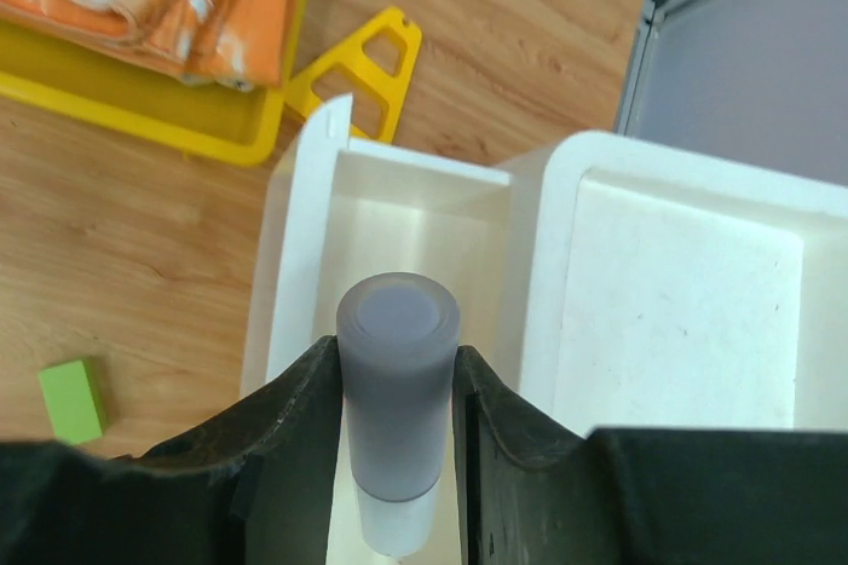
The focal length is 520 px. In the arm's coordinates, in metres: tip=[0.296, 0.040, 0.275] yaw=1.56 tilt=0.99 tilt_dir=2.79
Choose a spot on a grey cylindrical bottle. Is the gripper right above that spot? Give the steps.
Grey cylindrical bottle: at (396, 309)
Going straight down, the gripper lands at: (397, 350)
Error right in the image ≈ -0.008 m
Error up in the image ≈ 0.012 m
Image right, in the arm's axes = (cos(yaw), sin(yaw)) = (cos(1.56), sin(1.56)) = (0.011, 1.000)
Image up, in the arm's axes = (-sin(yaw), cos(yaw)) = (-1.000, 0.011)
Move = error right × image right + error up × image up = -0.008 × (0.011, 1.000) + 0.012 × (-1.000, 0.011) = (-0.012, -0.008) m
New position = tip + move = (0.296, 0.040) + (-0.012, -0.008) = (0.284, 0.032) m
Distance to move = √((-0.012)² + (-0.008)²) = 0.014 m
Lined up (within 0.02 m)? 0.014 < 0.02, so yes
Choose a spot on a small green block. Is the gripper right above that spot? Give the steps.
Small green block: at (75, 411)
Going straight down, the gripper lands at: (397, 350)
Error right in the image ≈ -0.110 m
Error up in the image ≈ -0.052 m
Image right, in the arm's axes = (cos(yaw), sin(yaw)) = (cos(1.56), sin(1.56)) = (0.011, 1.000)
Image up, in the arm's axes = (-sin(yaw), cos(yaw)) = (-1.000, 0.011)
Move = error right × image right + error up × image up = -0.110 × (0.011, 1.000) + (-0.052) × (-1.000, 0.011) = (0.051, -0.111) m
New position = tip + move = (0.296, 0.040) + (0.051, -0.111) = (0.347, -0.071) m
Distance to move = √(0.051² + (-0.111)²) = 0.122 m
Lined up (within 0.02 m)? 0.122 ≥ 0.02, so no
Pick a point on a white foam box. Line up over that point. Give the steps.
White foam box: at (674, 281)
Going straight down, the gripper lands at: (397, 350)
Error right in the image ≈ 0.140 m
Error up in the image ≈ 0.023 m
Image right, in the arm's axes = (cos(yaw), sin(yaw)) = (cos(1.56), sin(1.56)) = (0.011, 1.000)
Image up, in the arm's axes = (-sin(yaw), cos(yaw)) = (-1.000, 0.011)
Move = error right × image right + error up × image up = 0.140 × (0.011, 1.000) + 0.023 × (-1.000, 0.011) = (-0.021, 0.140) m
New position = tip + move = (0.296, 0.040) + (-0.021, 0.140) = (0.275, 0.180) m
Distance to move = √((-0.021)² + 0.140²) = 0.142 m
Lined up before the move (within 0.02 m)? 0.142 ≥ 0.02, so no
